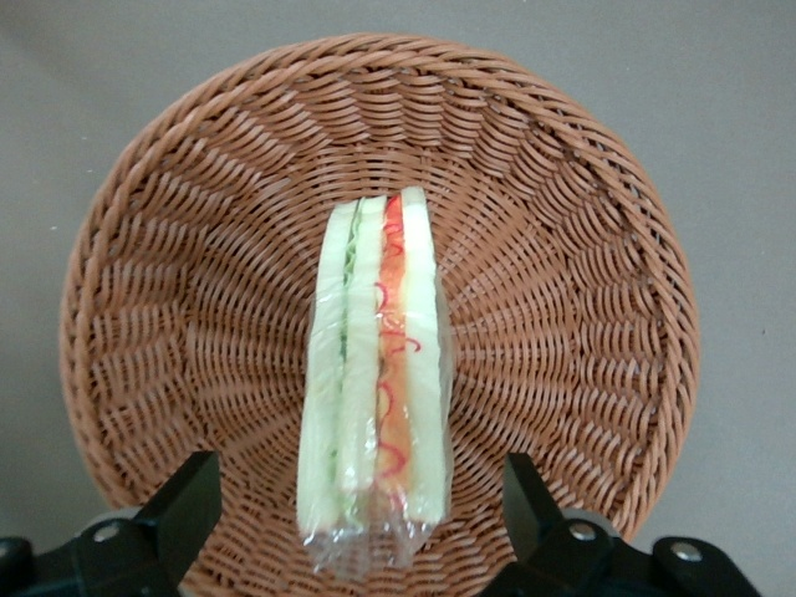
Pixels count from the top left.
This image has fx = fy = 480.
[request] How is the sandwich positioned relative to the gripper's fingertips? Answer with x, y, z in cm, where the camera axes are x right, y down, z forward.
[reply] (0.3, -2.9, 0.3)
